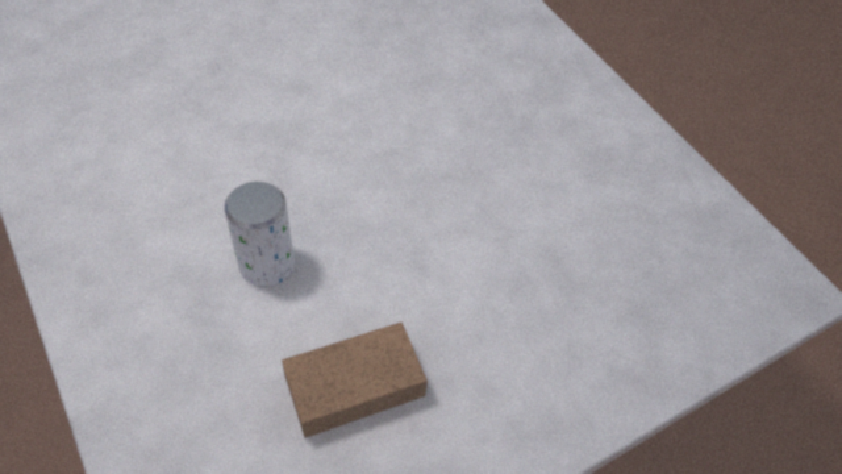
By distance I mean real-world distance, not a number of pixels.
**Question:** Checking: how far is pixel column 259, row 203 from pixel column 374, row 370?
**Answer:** Around 0.22m.

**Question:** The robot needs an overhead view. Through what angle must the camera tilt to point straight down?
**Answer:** Around 36 deg.

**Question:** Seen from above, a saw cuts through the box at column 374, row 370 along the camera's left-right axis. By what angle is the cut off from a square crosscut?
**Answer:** Around 64 deg.

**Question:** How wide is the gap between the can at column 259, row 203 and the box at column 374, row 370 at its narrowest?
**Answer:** Around 0.11m.

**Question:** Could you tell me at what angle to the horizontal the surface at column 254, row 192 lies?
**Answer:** Around 0 deg.

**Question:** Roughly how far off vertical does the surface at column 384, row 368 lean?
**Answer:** Around 90 deg.

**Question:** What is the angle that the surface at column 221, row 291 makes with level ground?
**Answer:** Around 0 deg.

